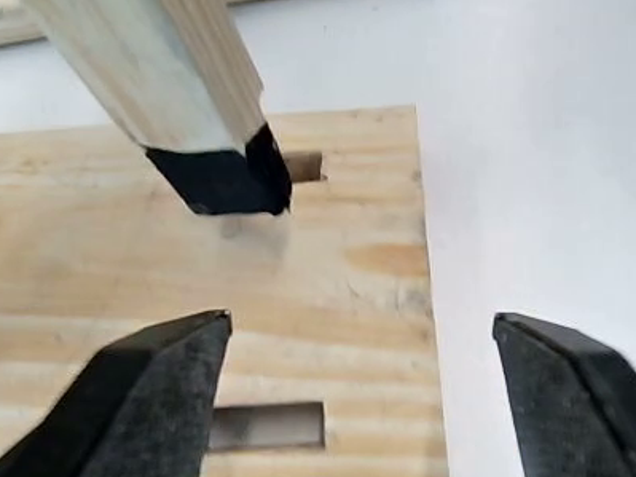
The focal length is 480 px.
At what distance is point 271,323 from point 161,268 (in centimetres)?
4.0

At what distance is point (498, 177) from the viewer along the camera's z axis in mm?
185

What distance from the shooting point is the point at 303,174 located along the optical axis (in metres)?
0.162

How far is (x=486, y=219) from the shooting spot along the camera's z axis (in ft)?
0.580

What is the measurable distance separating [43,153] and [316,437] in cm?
13.9

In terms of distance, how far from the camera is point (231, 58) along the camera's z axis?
0.121 metres

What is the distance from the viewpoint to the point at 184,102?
0.116 metres

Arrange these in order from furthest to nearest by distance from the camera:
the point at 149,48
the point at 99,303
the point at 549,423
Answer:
1. the point at 99,303
2. the point at 149,48
3. the point at 549,423

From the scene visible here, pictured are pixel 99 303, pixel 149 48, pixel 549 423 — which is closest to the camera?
pixel 549 423

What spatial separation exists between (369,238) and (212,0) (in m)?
0.071

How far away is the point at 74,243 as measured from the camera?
15.8 cm

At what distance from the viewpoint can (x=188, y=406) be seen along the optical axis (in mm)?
82

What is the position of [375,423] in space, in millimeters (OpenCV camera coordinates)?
(14, 46, 116)

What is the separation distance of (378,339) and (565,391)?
0.063 meters

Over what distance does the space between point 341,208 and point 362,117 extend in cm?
3.7

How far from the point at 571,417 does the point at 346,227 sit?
90mm

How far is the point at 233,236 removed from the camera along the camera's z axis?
150 mm

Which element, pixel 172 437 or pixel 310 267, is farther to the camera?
pixel 310 267

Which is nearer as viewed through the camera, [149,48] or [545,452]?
[545,452]

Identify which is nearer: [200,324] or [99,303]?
[200,324]

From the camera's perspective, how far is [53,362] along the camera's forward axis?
13.8 centimetres

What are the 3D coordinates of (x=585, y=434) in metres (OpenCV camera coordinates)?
(0.036, 0.026, 0.061)

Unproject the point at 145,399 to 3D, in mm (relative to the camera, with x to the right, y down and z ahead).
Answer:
(-24, 23, 68)
